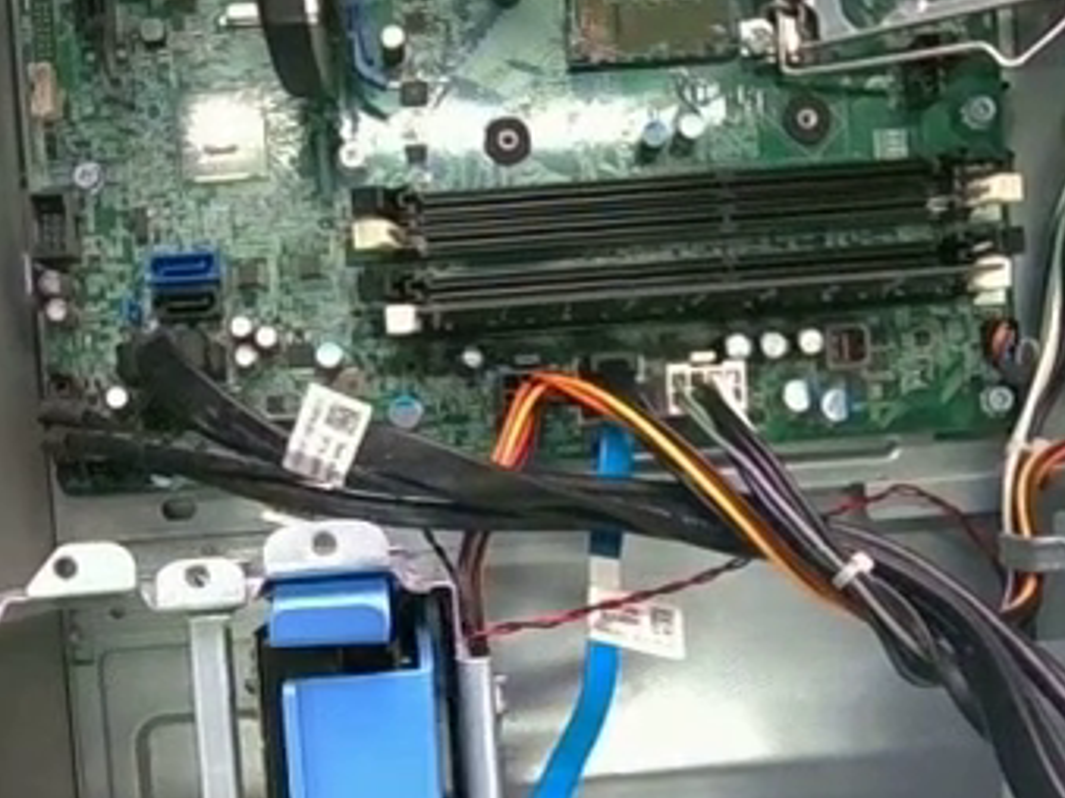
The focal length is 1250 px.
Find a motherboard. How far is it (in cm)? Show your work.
Location: (416, 114)
Endpoints: (23, 120), (1003, 120)
Size in the image = 1003 - 23 = 980 px
Real size ≈ 24.5 cm
Distance = focal length × real size / size in the image = 1250 × 24.5 / 980 = 31.2 cm
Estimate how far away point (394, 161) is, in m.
0.311
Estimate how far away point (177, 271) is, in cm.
30.5
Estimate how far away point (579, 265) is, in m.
0.304
